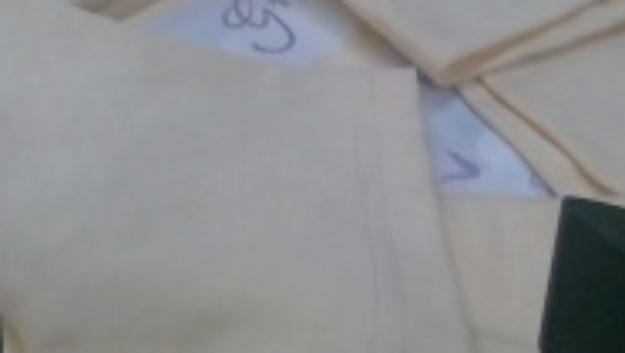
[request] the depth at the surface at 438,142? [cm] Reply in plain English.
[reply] Looking through the camera, the surface at 438,142 is about 21.4 cm away.
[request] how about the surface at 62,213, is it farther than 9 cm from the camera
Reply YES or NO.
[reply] YES
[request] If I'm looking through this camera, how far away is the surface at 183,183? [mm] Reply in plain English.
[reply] The z-distance from the camera to the surface at 183,183 is 171 mm.
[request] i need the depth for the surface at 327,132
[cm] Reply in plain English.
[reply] The surface at 327,132 sits 19.9 cm from the camera.
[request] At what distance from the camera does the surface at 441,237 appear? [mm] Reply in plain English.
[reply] The distance between the lens and the surface at 441,237 is 169 mm.
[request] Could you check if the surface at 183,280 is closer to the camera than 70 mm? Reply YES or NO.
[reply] NO
